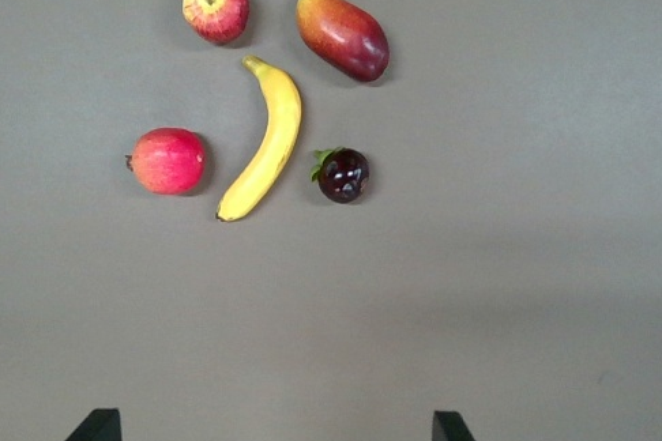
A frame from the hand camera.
> After turning the image a quarter turn counterclockwise, would the oval fruit at x=337, y=29 sit above or below the apple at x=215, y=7?
above
> Scanning the photo from top to bottom, do you reach the oval fruit at x=337, y=29 before the dark fruit at x=339, y=172?
yes
> In the camera image, which way should you move to go from the oval fruit at x=337, y=29 toward the apple, right or left?
left
